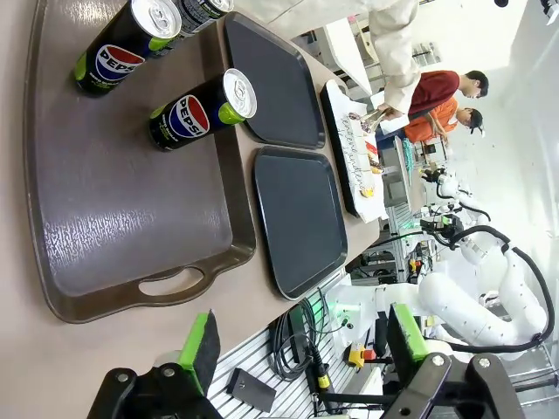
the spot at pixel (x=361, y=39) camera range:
3636 millimetres
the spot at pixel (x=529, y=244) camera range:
3616 millimetres
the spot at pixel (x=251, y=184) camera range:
484 millimetres
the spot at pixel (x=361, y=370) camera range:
1144 millimetres
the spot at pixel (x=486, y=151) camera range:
3880 millimetres
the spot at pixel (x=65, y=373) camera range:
203 millimetres
